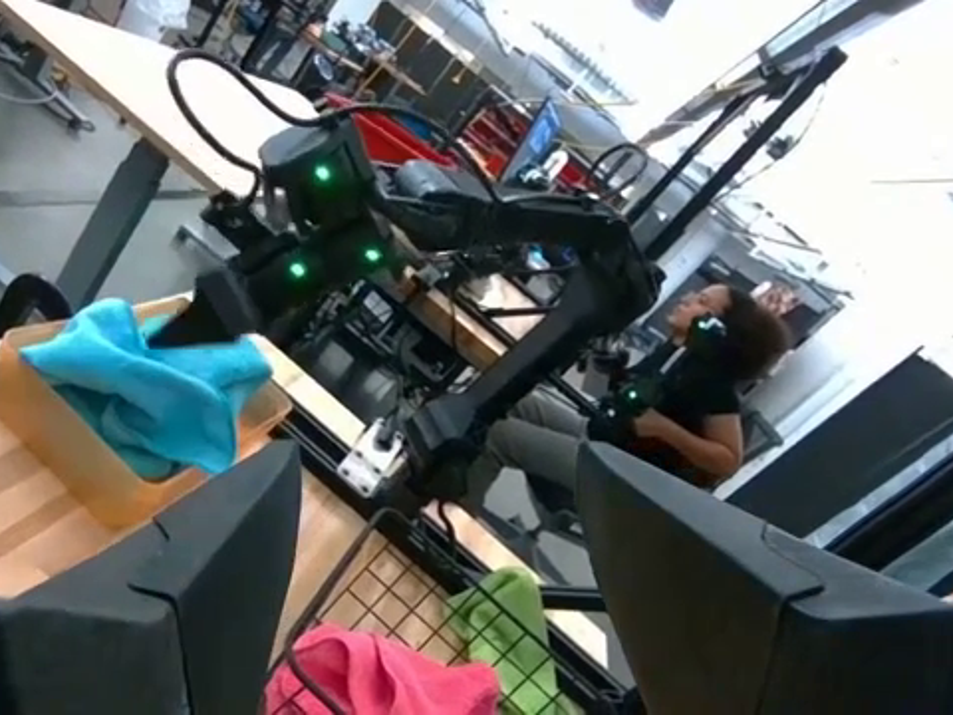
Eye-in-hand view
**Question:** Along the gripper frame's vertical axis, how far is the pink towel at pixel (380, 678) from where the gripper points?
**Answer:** 32.7 centimeters down

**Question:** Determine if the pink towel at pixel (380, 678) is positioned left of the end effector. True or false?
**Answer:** True

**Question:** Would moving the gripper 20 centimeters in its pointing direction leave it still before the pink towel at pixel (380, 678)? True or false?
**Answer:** True

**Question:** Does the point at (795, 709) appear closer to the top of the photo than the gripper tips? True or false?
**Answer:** False

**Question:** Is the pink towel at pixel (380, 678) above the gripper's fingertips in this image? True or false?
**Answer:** False

